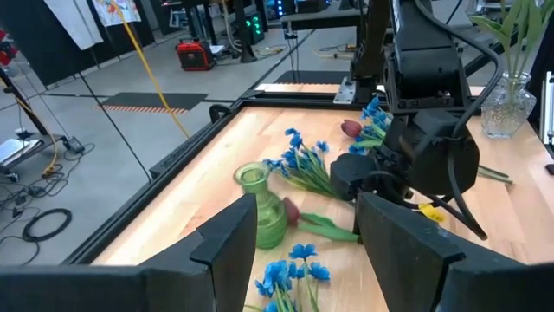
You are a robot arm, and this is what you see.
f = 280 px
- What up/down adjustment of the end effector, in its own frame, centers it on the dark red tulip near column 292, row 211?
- 184 mm down.
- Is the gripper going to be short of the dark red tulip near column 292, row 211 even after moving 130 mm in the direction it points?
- Yes.
